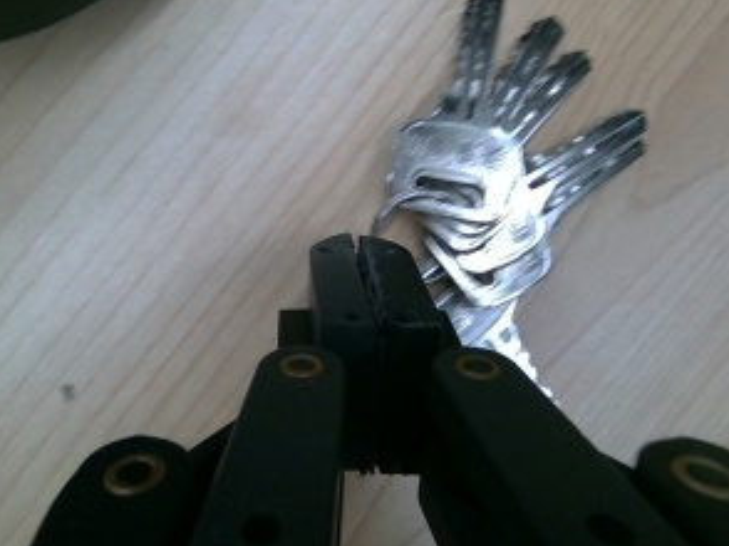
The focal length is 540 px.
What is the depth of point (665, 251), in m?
0.115
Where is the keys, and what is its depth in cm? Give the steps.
Position in the image: (489, 184)
Edges: (399, 131), (568, 209)
Size in the image = √((568 − 399)² + (209 − 131)²) = 186 px
Actual size ≈ 3.9 cm
Distance from the camera = focal length × actual size / size in the image = 540 × 3.9 / 186 = 11.3 cm
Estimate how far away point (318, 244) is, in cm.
10.9
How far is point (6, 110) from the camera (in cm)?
11.0
